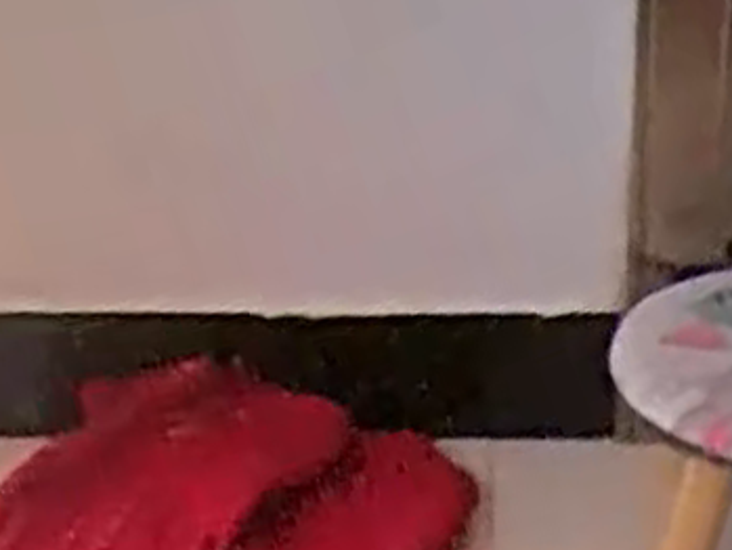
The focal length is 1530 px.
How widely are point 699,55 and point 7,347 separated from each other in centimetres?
61.1

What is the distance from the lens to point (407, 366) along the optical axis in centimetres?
118.8

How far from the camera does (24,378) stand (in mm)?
1273

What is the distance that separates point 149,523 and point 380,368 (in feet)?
0.77

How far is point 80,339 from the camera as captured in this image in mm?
1240

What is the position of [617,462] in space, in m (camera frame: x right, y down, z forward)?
(0.199, 0.149, 1.197)

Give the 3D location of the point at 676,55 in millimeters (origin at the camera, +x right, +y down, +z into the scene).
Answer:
(210, -149, 1027)

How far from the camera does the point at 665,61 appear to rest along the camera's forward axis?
1038 mm

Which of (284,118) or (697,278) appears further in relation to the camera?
(697,278)

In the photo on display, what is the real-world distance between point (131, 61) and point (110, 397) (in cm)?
38.6

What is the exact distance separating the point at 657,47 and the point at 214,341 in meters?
0.41

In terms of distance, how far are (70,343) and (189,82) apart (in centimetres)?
41.1

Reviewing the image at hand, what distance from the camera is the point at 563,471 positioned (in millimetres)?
1207

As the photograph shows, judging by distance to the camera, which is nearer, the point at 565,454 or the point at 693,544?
the point at 693,544

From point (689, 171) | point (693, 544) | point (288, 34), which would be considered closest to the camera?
point (288, 34)

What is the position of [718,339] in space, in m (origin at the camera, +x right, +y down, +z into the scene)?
(0.240, 0.044, 1.029)

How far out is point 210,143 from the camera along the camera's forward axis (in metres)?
0.95

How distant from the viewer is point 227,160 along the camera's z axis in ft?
3.22

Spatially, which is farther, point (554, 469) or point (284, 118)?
point (554, 469)

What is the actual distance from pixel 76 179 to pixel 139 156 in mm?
67

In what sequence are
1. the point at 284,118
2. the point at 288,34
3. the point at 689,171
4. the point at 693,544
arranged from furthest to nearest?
the point at 689,171 > the point at 693,544 > the point at 284,118 > the point at 288,34

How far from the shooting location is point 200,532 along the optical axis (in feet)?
3.48

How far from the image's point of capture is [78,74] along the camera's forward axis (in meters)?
0.89
